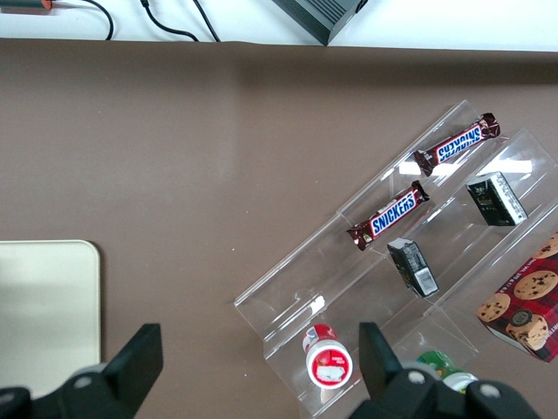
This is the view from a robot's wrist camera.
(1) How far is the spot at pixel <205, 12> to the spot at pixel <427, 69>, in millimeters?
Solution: ~396 mm
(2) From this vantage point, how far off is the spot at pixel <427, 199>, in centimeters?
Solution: ~53 cm
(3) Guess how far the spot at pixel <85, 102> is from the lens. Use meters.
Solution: ~0.58 m
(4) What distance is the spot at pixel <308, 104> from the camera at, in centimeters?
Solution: ~60 cm
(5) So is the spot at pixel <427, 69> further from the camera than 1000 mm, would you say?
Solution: No
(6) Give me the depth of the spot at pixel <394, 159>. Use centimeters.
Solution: ~60 cm
